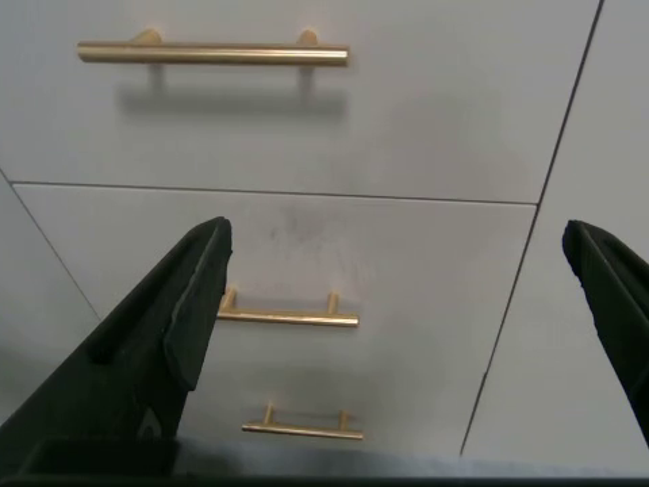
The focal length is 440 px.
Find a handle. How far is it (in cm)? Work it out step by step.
Location: (143, 49)
Edge pixels: (79, 44), (348, 49)
Span in the image = √((348 - 79)² + (49 - 44)²) = 269 px
True span ≈ 12.8 cm
Distance from the camera = focal length · true span / span in the image = 440 · 12.8 / 269 = 20.9 cm
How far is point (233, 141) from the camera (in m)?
0.266
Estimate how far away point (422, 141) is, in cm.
25.8
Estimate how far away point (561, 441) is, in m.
0.536
